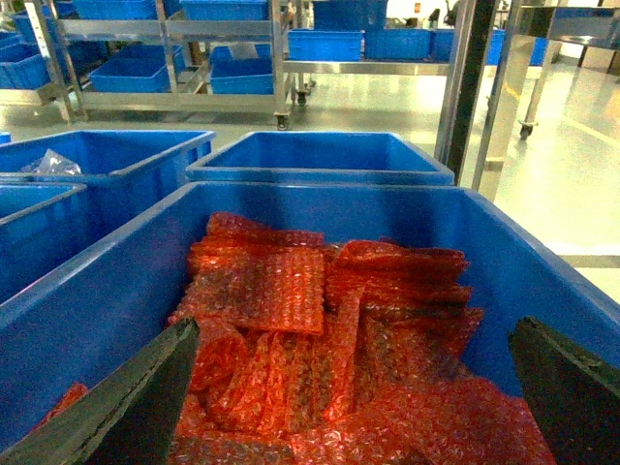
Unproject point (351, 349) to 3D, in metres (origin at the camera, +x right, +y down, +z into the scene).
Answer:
(0.027, 0.083, 0.298)

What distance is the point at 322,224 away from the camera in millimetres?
496

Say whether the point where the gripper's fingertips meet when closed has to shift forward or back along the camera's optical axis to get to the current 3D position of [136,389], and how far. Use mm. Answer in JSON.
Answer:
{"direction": "back", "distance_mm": 30}

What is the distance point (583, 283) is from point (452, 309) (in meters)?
0.154

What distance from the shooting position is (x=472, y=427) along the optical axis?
22.2 centimetres

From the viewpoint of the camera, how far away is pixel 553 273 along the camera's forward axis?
0.265 metres

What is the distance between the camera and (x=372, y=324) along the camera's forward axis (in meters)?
0.371

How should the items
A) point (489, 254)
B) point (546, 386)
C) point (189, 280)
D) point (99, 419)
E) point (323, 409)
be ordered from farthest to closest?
1. point (189, 280)
2. point (489, 254)
3. point (323, 409)
4. point (546, 386)
5. point (99, 419)

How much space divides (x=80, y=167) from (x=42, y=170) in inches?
9.15

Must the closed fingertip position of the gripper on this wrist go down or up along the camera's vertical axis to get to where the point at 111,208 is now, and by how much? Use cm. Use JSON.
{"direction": "up", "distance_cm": 6.7}

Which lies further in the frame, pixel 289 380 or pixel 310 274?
pixel 310 274

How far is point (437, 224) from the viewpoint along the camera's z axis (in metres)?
0.485

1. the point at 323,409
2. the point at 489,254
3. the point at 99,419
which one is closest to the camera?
the point at 99,419

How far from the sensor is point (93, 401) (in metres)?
0.069

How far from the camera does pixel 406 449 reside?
0.700 ft

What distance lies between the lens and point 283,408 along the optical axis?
0.261m

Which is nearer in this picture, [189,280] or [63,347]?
[63,347]

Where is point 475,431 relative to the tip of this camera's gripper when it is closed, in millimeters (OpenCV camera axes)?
(81, 85, 118)

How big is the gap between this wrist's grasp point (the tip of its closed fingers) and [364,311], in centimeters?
28.8

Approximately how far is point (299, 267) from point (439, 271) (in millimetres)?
145

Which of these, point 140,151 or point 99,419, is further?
point 140,151

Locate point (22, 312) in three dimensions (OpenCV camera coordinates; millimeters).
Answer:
(-163, 40, 215)

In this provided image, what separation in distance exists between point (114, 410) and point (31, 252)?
41.7cm

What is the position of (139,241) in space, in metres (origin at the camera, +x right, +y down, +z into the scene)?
(-0.154, 0.001, 0.336)

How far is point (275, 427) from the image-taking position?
249mm

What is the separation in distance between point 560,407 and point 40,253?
471mm

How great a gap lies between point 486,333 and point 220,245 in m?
0.288
